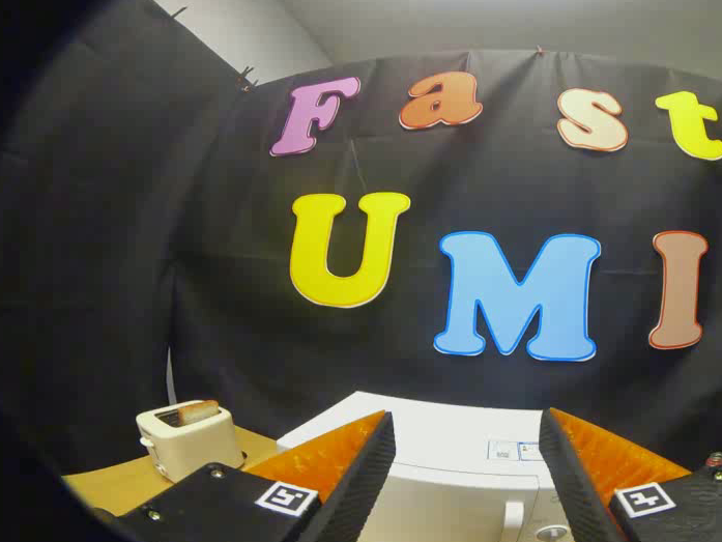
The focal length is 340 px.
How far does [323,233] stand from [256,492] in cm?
77.1

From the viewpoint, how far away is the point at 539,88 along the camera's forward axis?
679 mm

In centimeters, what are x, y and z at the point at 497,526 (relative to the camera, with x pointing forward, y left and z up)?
(26.2, -12.1, -34.4)

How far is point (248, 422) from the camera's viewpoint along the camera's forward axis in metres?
0.860

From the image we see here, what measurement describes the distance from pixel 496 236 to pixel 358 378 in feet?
1.530

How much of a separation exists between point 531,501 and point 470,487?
0.071 metres

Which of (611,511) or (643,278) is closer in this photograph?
(611,511)

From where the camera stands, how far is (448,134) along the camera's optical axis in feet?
2.467

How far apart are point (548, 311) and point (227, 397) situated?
90.2 centimetres

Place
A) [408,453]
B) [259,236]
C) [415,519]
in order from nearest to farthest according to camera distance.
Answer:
1. [415,519]
2. [408,453]
3. [259,236]

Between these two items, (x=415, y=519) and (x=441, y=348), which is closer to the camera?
(x=415, y=519)

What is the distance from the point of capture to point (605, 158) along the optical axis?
1.896 ft

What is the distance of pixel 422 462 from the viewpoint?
0.349 meters

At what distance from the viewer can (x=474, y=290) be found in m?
0.648

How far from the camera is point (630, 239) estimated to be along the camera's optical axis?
20.76 inches

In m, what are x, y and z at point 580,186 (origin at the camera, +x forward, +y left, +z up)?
(0.593, -0.453, 0.219)

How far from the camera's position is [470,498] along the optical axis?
0.918ft

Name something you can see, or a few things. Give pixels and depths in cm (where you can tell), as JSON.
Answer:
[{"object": "white handle", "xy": [512, 529], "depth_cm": 24.6}, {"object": "grey dial", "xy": [551, 536]}]
